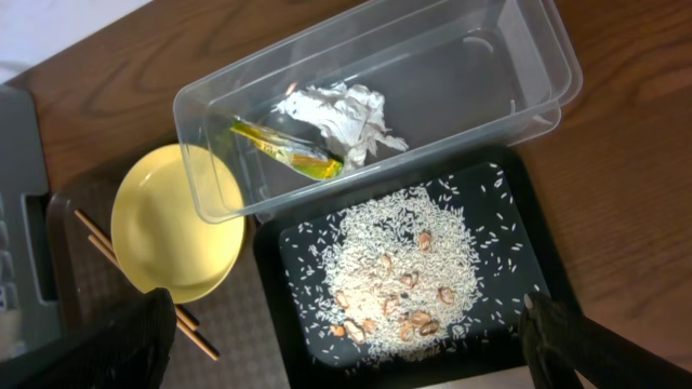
the black tray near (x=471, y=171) vs the yellow plate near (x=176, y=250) closer to fingers: black tray
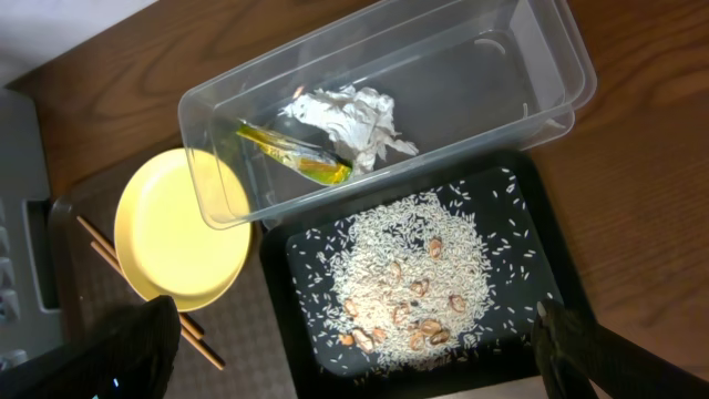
the yellow plate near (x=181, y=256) vs the black tray near (x=483, y=175) closer to fingers: black tray
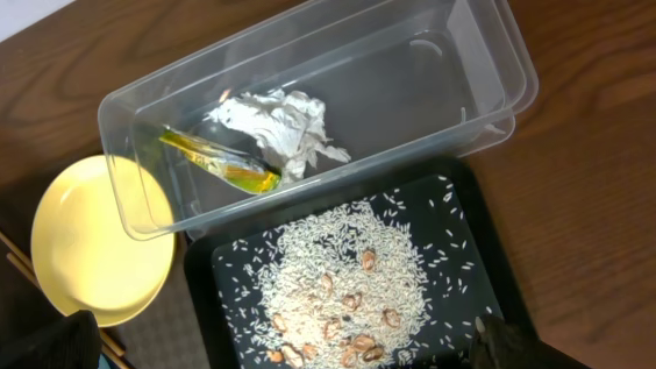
the yellow plate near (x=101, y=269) vs the black tray near (x=416, y=184) closer to fingers: black tray
